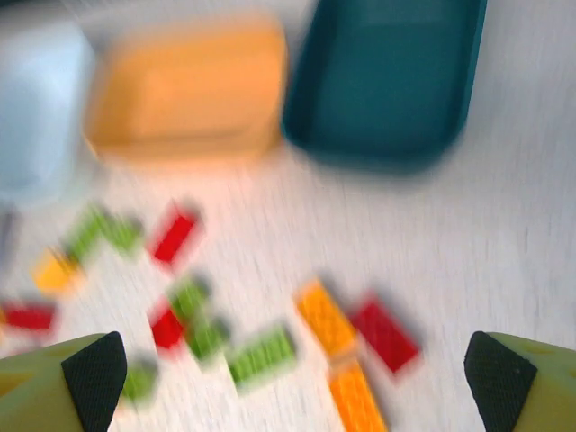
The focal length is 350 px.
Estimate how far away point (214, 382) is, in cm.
34.6
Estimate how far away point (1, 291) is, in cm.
46.0
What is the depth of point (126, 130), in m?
0.460
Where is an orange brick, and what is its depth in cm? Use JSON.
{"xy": [327, 319], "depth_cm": 31.1}
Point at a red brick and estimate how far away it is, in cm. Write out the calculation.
Location: (384, 335)
Edges: (370, 346), (399, 321)
Apparent size = √((399 - 370)² + (346 - 321)²) = 38 px
Actual size ≈ 3.2 cm
Depth = focal length × actual size / apparent size = 350 × 3.2 / 38 = 29.5 cm
